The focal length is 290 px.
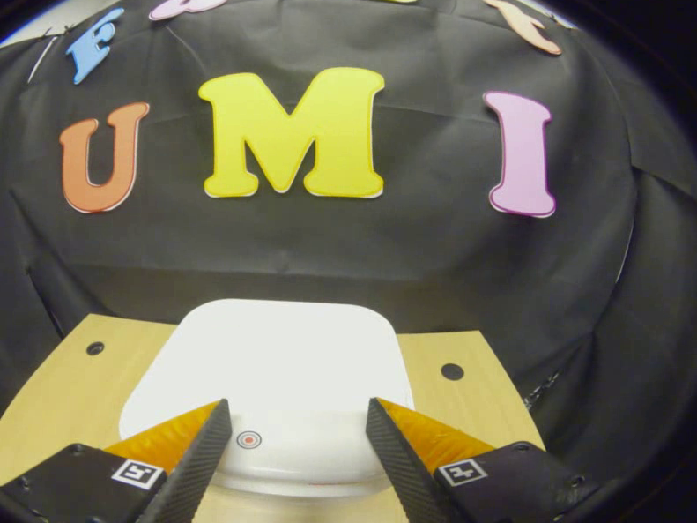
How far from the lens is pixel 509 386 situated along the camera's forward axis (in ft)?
1.634

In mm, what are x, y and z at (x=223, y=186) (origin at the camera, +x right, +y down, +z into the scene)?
(-233, -170, 485)

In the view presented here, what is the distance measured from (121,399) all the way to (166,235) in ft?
1.344

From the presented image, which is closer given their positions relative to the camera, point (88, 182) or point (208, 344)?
point (208, 344)

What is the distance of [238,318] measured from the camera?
0.784 ft

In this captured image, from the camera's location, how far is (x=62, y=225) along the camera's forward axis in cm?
44.2

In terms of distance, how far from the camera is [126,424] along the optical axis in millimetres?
109

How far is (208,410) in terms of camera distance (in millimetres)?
117

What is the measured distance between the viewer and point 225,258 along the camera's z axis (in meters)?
0.537

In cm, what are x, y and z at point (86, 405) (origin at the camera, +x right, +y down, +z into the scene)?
(-49.9, 31.5, 29.0)

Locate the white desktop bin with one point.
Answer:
(278, 382)

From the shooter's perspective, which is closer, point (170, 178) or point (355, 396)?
point (355, 396)

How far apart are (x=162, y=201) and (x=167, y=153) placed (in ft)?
0.386

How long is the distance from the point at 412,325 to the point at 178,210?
1.992 ft

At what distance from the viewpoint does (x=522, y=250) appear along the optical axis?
0.546m

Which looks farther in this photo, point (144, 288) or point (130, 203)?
point (144, 288)

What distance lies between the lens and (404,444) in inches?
3.65

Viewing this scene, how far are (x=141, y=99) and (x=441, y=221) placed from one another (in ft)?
2.306
